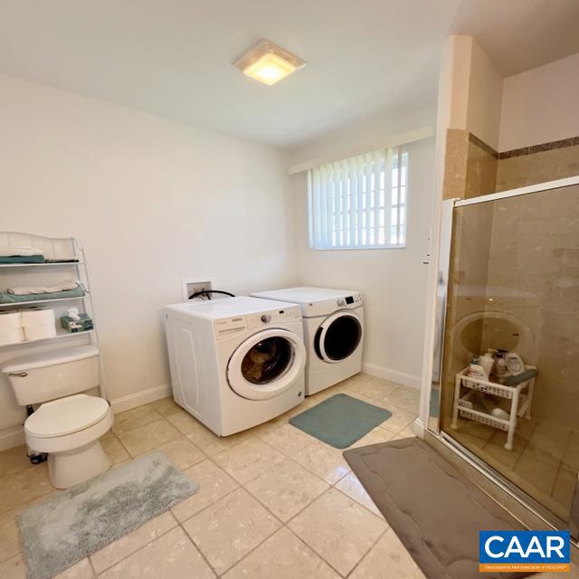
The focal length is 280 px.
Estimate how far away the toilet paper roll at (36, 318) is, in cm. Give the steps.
Opposite edges: (20, 318), (55, 316)
Physical size ≈ 19.5 cm
Size in pixels = √((55 - 20)² + (318 - 316)²) = 35 px
Distance from the camera = focal length × physical size / size in pixels = 280 × 19.5 / 35 = 156.0 cm
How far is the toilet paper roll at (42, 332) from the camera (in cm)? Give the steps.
Opposite edges: (24, 334), (56, 330)
Physical size ≈ 18.2 cm
Size in pixels = √((56 - 24)² + (334 - 330)²) = 32 px
Distance from the camera = focal length × physical size / size in pixels = 280 × 18.2 / 32 = 159.2 cm
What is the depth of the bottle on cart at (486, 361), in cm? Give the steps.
Opposite edges: (489, 349), (489, 377)
Physical size ≈ 17.9 cm
Size in pixels = 377 - 349 = 28 px
Distance from the camera = focal length × physical size / size in pixels = 280 × 17.9 / 28 = 179.0 cm
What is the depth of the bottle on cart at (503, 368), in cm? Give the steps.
Opposite edges: (502, 348), (500, 383)
Physical size ≈ 21.8 cm
Size in pixels = √((502 - 500)² + (383 - 348)²) = 35 px
Distance from the camera = focal length × physical size / size in pixels = 280 × 21.8 / 35 = 174.4 cm
